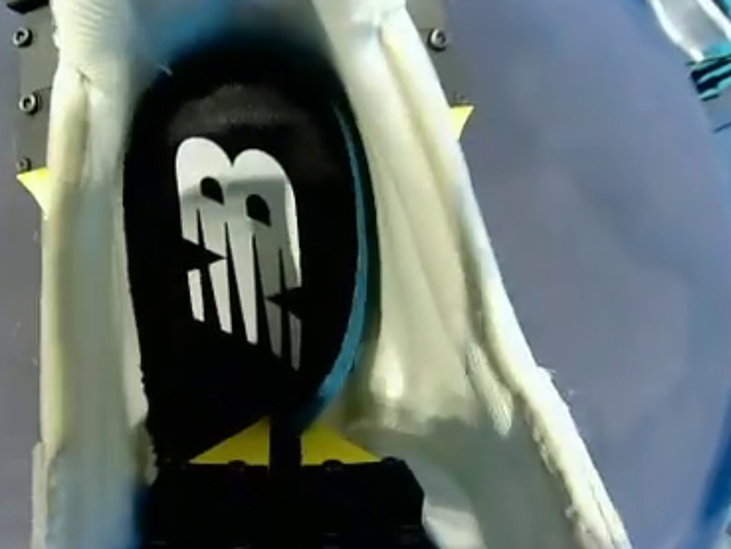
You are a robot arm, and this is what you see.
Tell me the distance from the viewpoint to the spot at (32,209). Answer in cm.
It's 11.8 centimeters away.
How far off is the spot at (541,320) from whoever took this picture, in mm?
Its depth is about 169 millimeters.
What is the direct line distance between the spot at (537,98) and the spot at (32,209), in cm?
About 22.7 centimeters apart.
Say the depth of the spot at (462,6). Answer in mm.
Around 175 millimeters.
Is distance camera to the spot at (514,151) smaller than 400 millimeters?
yep
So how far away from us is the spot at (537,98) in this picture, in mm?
180 millimeters or so.
